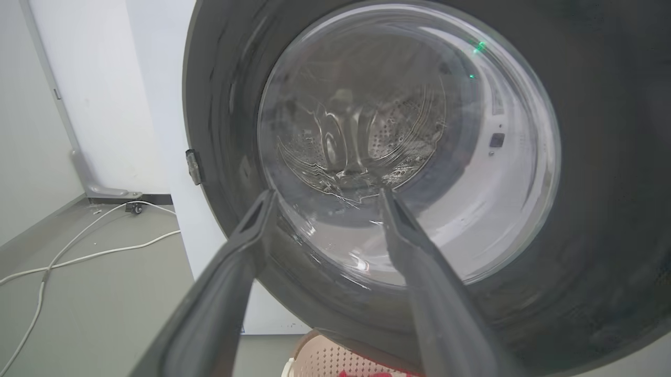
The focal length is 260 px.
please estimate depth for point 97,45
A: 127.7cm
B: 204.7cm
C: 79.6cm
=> C: 79.6cm
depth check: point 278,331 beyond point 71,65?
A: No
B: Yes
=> A: No
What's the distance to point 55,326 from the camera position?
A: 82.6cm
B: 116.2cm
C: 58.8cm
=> C: 58.8cm
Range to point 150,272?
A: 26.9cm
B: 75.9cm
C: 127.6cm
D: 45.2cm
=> B: 75.9cm
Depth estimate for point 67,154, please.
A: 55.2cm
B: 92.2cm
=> B: 92.2cm
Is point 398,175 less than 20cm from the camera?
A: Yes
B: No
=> B: No
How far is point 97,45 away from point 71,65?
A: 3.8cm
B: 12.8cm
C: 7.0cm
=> B: 12.8cm
